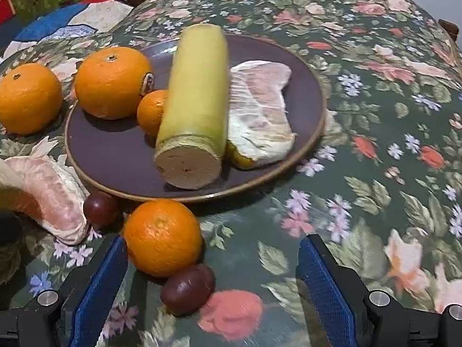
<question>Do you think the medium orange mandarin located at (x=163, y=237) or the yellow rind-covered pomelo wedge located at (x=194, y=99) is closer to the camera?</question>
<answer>The medium orange mandarin</answer>
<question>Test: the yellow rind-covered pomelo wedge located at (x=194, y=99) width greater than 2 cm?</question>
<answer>Yes</answer>
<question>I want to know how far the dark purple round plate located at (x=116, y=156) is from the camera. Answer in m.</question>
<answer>0.192 m</answer>
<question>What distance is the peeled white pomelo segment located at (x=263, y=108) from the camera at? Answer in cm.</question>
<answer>17.9 cm</answer>
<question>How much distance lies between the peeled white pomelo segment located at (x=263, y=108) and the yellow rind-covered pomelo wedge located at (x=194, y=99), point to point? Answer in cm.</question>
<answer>5.1 cm</answer>
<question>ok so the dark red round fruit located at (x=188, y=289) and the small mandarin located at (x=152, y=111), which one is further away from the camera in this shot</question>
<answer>The small mandarin</answer>
